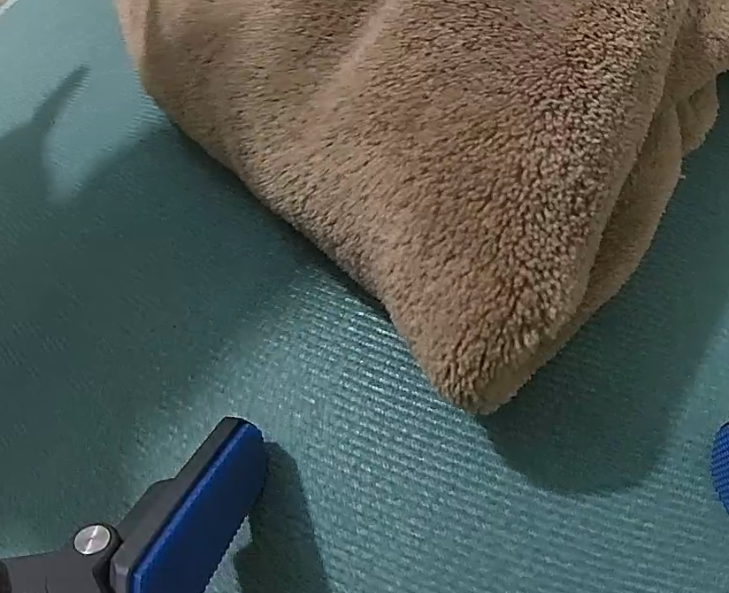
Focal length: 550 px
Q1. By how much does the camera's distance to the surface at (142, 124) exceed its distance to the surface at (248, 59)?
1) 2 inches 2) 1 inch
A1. 1

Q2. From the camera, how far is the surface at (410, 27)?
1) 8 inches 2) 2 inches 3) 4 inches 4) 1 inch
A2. 3

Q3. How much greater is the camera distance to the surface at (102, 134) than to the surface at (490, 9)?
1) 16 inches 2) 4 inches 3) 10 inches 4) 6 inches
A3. 2

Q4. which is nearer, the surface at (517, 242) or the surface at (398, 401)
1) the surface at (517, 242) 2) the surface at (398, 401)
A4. 1

